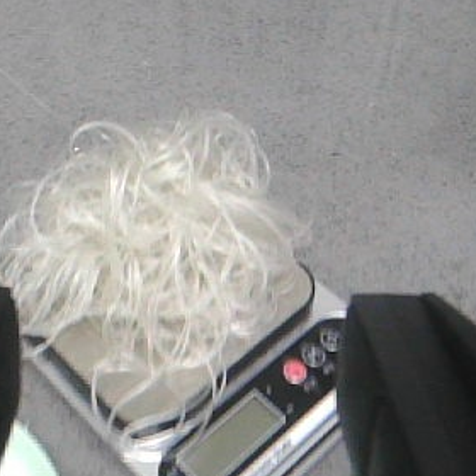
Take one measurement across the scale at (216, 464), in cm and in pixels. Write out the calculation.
Actual span ≈ 13.5 cm
Edges: (121, 458), (315, 284)
Apparent span = √((315 - 121)² + (458 - 284)²) = 261 px
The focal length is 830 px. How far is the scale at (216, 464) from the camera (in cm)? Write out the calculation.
Distance = focal length × actual span / apparent span = 830 × 13.5 / 261 = 42.9 cm
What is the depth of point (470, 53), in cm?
66.1
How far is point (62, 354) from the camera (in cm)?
41.9
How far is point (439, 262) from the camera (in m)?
0.51
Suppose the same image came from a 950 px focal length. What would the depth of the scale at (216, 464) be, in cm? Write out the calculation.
Distance = focal length × actual span / apparent span = 950 × 13.5 / 261 = 49.1 cm
